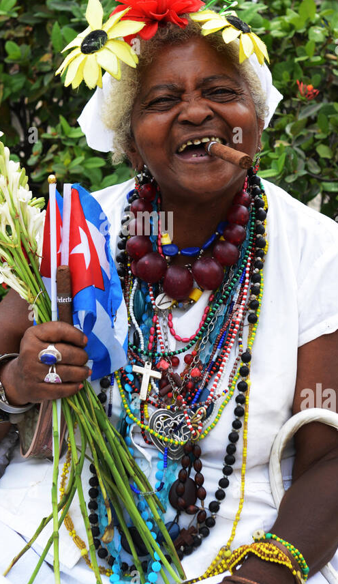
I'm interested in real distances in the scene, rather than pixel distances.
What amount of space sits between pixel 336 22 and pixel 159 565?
6.95ft

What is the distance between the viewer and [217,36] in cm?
254

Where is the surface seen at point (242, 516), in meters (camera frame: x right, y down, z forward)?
(0.19, 0.58, 2.56)

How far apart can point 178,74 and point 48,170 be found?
122 centimetres

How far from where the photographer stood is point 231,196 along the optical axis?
104 inches

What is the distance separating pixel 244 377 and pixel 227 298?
0.74ft

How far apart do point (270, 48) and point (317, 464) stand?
5.52 ft

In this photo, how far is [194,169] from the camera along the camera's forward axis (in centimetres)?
248

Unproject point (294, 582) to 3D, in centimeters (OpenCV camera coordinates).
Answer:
(29, 67, 231)

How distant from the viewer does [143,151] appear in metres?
2.61

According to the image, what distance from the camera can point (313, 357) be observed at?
2.51 metres

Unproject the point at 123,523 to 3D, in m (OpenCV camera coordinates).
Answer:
(-0.12, 0.59, 2.52)

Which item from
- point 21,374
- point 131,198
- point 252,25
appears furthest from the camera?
point 252,25

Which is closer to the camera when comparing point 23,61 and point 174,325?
point 174,325

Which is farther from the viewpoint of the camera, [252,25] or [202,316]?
[252,25]

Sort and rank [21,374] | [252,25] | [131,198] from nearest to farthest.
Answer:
[21,374], [131,198], [252,25]

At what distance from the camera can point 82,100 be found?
12.2ft

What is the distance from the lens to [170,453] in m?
2.58

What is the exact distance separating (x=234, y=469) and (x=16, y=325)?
0.71 meters

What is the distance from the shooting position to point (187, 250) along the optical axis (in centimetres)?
267

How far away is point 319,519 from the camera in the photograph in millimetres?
2378

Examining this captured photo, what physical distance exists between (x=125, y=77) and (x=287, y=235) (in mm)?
622

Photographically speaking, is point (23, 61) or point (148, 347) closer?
point (148, 347)
